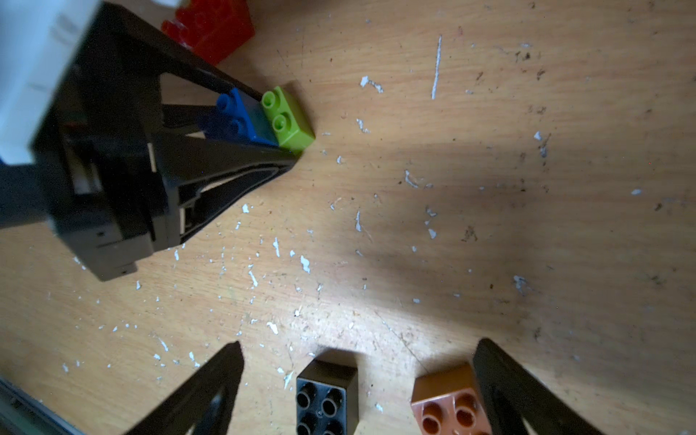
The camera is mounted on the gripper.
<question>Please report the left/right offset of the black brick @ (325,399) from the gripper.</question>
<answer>0.014 metres to the left</answer>
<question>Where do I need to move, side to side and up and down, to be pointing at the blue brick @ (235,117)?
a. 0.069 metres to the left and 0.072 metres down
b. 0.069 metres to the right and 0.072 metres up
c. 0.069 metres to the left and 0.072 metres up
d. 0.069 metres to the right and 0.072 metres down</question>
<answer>c</answer>
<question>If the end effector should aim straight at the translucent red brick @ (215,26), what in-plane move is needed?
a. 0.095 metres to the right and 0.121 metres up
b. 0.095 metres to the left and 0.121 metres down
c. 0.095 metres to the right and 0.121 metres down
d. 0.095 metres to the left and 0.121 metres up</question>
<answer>d</answer>
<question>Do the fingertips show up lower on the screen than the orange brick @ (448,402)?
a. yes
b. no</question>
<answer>b</answer>
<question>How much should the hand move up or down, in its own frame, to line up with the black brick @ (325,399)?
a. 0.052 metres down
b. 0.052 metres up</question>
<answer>a</answer>
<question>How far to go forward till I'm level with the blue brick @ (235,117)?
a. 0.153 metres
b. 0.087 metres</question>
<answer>b</answer>
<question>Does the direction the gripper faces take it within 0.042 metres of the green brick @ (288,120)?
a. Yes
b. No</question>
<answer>b</answer>
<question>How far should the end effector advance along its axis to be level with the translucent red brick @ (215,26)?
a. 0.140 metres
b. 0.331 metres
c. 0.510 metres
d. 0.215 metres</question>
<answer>a</answer>
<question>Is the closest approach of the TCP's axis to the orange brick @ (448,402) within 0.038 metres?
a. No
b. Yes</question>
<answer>a</answer>
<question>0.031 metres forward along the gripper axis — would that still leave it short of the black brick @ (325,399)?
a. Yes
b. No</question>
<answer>b</answer>
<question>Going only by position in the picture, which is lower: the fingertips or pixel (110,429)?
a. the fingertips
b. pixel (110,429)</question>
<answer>b</answer>
